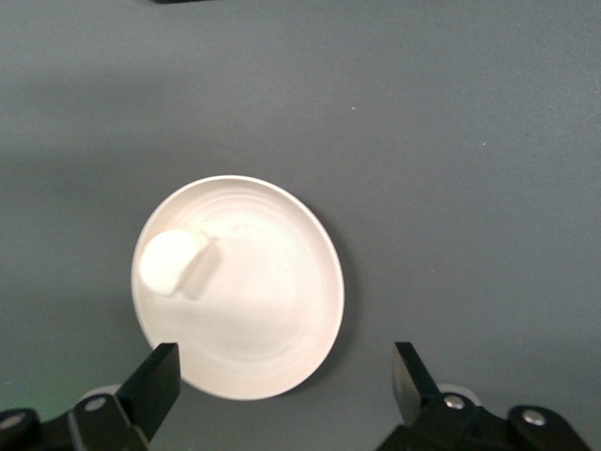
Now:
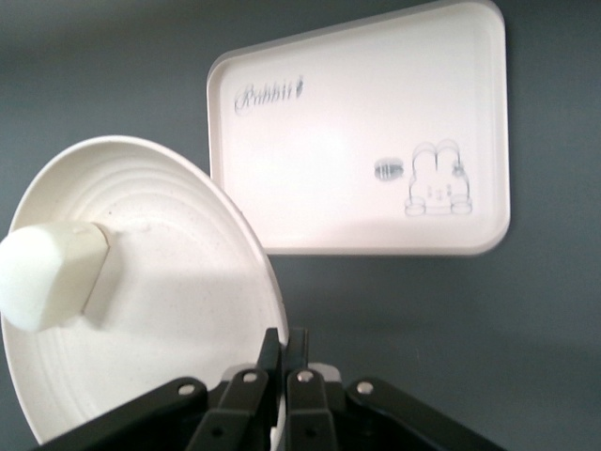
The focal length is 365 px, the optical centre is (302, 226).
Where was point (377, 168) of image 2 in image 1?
out of view
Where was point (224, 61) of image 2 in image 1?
out of view
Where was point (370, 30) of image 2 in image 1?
out of view
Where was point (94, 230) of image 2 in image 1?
moved
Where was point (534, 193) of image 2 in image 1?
out of view
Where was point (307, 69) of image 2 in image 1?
out of view
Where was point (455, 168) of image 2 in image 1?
out of view
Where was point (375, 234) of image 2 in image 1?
out of view
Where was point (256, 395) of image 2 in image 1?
on the gripper
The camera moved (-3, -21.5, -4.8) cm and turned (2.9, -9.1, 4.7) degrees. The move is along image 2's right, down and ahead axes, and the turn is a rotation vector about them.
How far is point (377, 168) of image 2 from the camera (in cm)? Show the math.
In image 1: out of view, so can't triangulate
Depth ≈ 35.3 cm
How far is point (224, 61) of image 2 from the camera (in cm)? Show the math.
In image 1: out of view, so can't triangulate
Depth ≈ 40.7 cm
